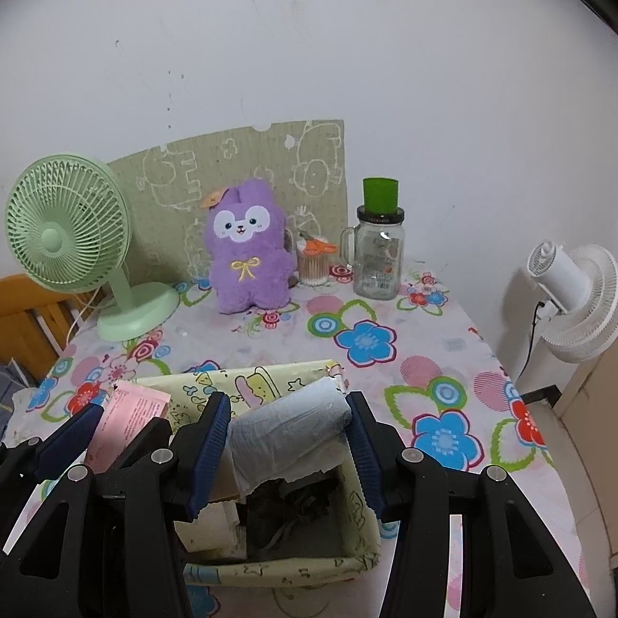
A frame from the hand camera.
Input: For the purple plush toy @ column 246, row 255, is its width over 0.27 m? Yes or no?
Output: no
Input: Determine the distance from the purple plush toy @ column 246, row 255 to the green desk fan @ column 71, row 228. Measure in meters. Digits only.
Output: 0.26
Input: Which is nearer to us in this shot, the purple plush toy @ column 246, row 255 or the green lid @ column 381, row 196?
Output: green lid
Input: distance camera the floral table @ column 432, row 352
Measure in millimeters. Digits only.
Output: 343
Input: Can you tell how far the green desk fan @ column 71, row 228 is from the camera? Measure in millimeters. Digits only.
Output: 283
